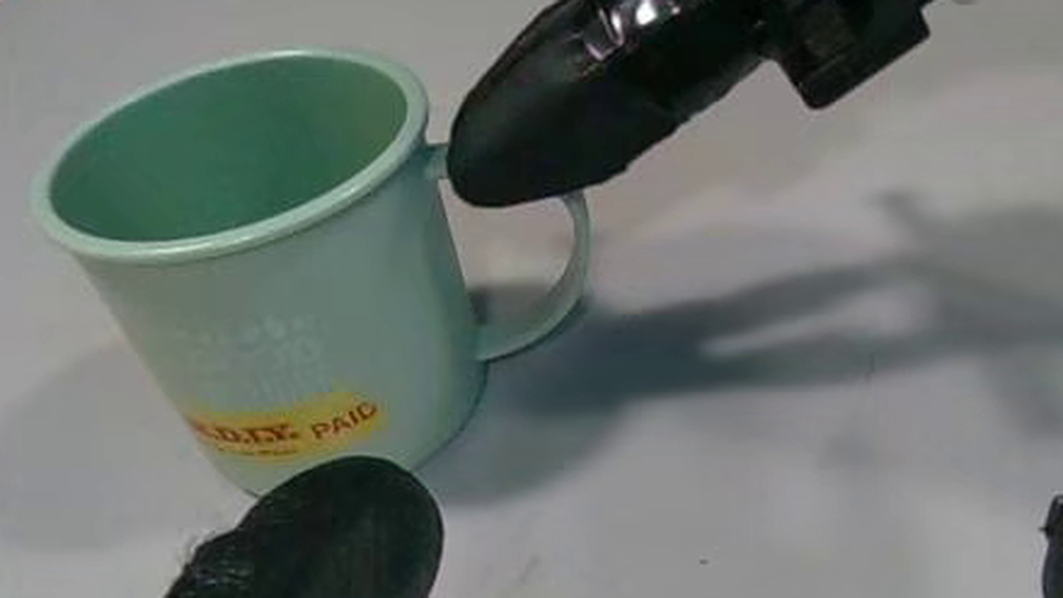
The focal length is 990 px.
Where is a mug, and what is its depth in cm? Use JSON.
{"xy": [267, 262], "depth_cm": 19.6}
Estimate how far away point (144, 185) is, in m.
0.238
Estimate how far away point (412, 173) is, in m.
0.215
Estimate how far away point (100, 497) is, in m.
0.256
